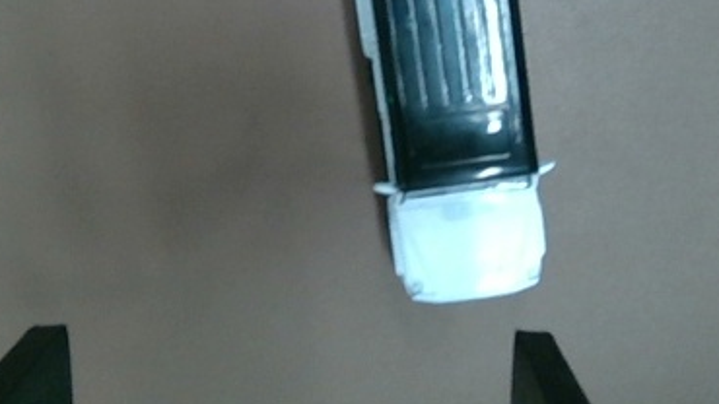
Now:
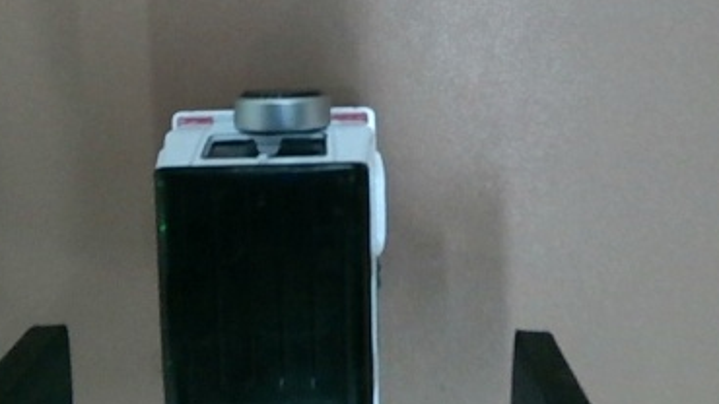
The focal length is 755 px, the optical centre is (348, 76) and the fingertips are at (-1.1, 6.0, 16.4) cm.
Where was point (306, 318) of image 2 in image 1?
[476, 50]
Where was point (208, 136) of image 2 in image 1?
out of view
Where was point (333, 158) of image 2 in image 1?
out of view
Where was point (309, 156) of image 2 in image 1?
out of view
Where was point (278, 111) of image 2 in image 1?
out of view
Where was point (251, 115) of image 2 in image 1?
out of view
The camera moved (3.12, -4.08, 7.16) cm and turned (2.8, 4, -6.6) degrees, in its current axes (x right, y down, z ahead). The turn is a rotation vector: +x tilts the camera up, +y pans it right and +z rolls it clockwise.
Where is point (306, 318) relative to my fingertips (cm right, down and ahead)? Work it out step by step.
In image 1: (476, 50)
Lens distortion: small
Corrected for the turn = (476, 50) rotated by (-2.8, -4, 6.6) degrees = (422, 99)
Shift in y = 99 - 318 = -219 px
Pixels from centre = 99 - 76 = 23 px
Depth = (focal length · move down - pixels from centre · move ahead) / shift = (755 · (-4.08) - 23 · 7.16) / (-219) = (-3080.4 - 164.68) / (-219) = -3245.08 / (-219) = 14.8 cm
Right of the camera = (x - centre x) · depth / focal length = (306 - 348) · 14.8 / 755 = -0.8 cm
Down from the camera = (y - centre y) · depth / focal length = (318 - 76) · 14.8 / 755 = 4.7 cm
From the fingertips = (right, down, depth) - fingertips = (-0.8, 4.7, 14.8) - (-1.1, 6.0, 16.4) = (0.3, -1.3, -1.6) cm
Would the fingertips close on that exact spot? maybe
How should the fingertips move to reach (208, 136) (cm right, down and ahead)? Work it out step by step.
In image 1: out of view, so can't triangulate
Depth by eye ≈ 16.0 cm
Right of the camera = (x - centre x) · depth / focal length = (208 - 348) · 16.0 / 755 = -3.0 cm
Down from the camera = (y - centre y) · depth / focal length = (136 - 76) · 16.0 / 755 = 1.3 cm
From the fingertips = (right, down, depth) - fingertips = (-3.0, 1.3, 16.0) - (-1.1, 6.0, 16.4) = (-1.9, -4.7, -0.4) cm
Would the fingertips close on that exact spot? no
